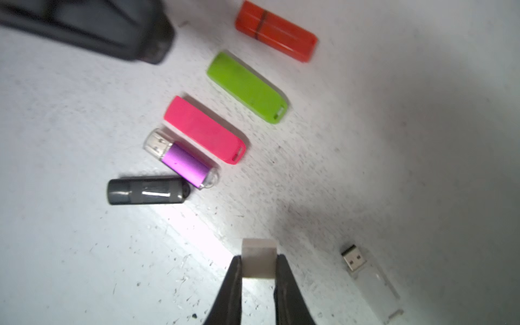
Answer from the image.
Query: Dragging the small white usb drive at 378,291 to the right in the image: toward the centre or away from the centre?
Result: Away from the centre.
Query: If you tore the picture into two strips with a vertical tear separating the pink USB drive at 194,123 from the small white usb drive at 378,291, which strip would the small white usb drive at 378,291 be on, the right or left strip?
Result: Right.
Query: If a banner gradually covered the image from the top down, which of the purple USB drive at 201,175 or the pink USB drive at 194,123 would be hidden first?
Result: The pink USB drive.
